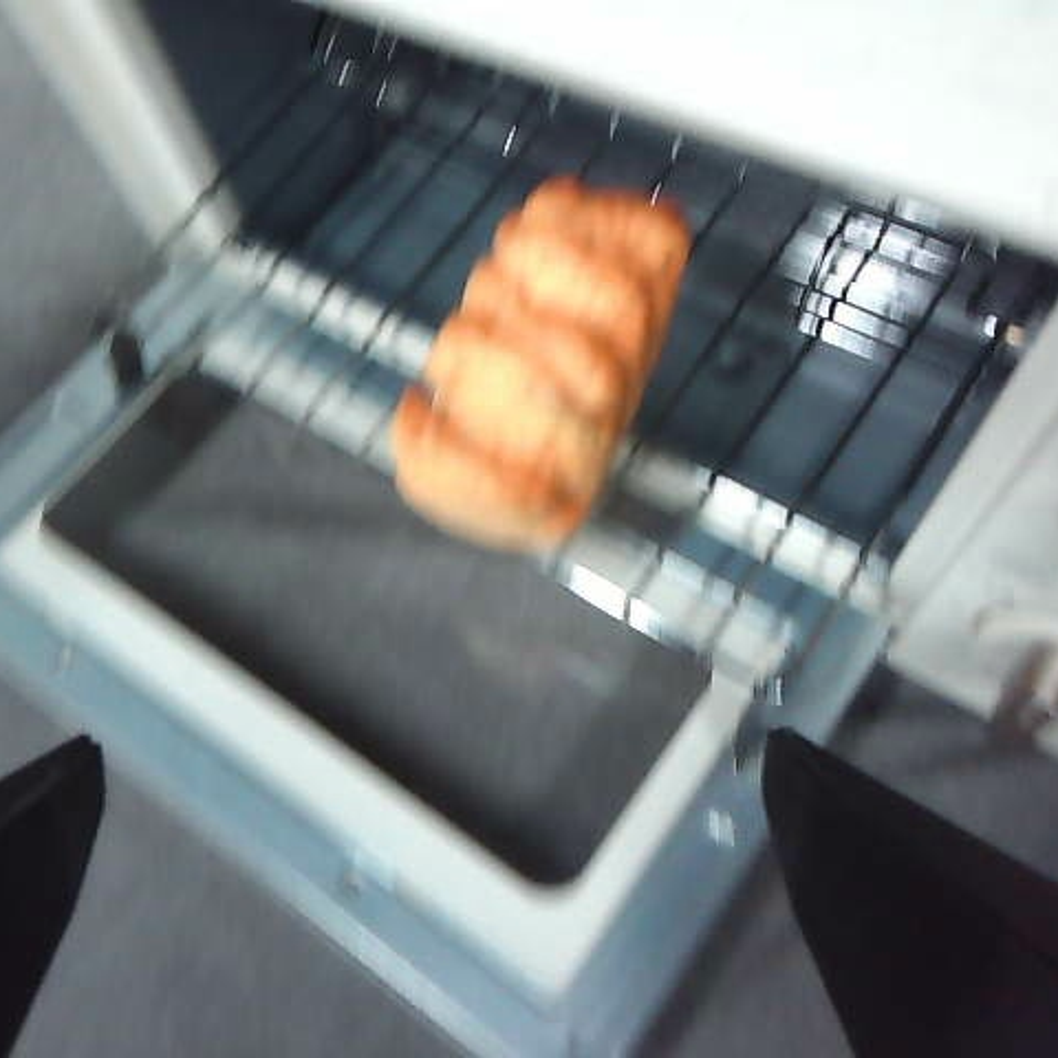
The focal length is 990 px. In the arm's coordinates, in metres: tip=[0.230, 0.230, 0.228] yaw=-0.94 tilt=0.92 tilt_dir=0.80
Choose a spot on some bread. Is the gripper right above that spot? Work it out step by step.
Bread: pixel (514, 417)
Going straight down, the gripper lands at: (565, 955)
Error right in the picture: about 0.002 m
Error up in the picture: about 0.113 m
Picture right, in the arm's axes = (cos(yaw), sin(yaw)) = (cos(-0.94), sin(-0.94)) = (0.590, -0.808)
Picture up, in the arm's axes = (-sin(yaw), cos(yaw)) = (0.808, 0.590)
Move = error right * picture right + error up * picture up = 0.002 * (0.590, -0.808) + 0.113 * (0.808, 0.590) = (0.092, 0.065) m
New position = tip + move = (0.230, 0.230) + (0.092, 0.065) = (0.322, 0.295) m
Length of the move = sqrt(0.092^2 + 0.065^2) = 0.113 m
Lined up (within 0.02 m)? 0.113 >= 0.02, so no
